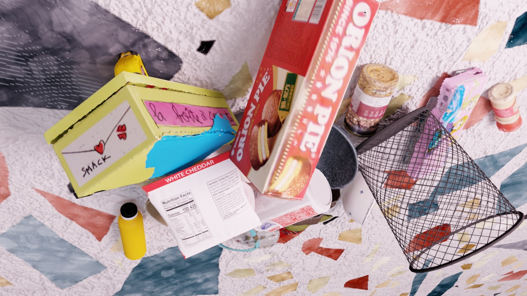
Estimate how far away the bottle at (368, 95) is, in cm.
58.7
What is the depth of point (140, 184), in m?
0.62
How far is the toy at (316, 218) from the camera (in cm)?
73.0
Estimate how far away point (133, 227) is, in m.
0.69
